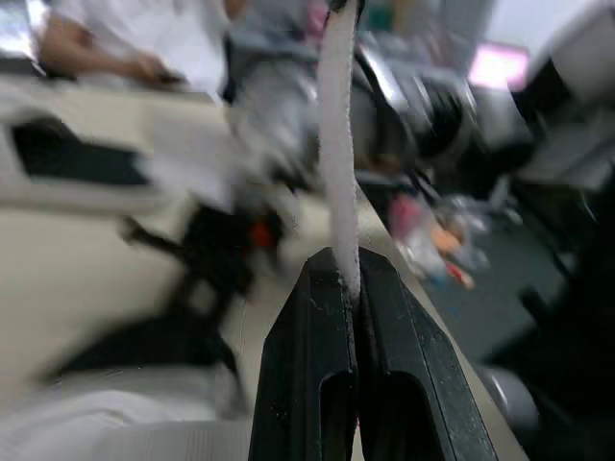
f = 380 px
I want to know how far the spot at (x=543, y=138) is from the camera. Looks like 27.7 cm.
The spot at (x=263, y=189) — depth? Its depth is about 19.0 cm.
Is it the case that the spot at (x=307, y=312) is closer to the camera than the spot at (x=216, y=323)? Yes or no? Yes.
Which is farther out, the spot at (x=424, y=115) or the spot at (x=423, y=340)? The spot at (x=424, y=115) sits farther back.
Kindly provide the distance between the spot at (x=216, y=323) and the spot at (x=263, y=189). Roughly 7.7 cm.
